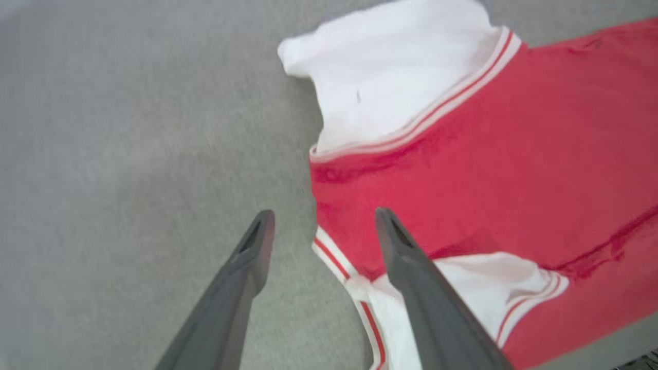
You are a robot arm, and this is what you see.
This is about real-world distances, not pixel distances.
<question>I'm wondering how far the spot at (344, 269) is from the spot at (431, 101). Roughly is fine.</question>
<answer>approximately 6 inches</answer>
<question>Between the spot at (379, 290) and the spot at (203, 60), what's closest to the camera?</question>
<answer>the spot at (379, 290)</answer>
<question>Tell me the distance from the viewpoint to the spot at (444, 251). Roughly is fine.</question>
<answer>approximately 8 inches</answer>
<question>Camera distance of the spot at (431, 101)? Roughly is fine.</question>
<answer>approximately 8 inches</answer>
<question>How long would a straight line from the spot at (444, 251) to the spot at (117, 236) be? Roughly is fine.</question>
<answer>approximately 10 inches</answer>
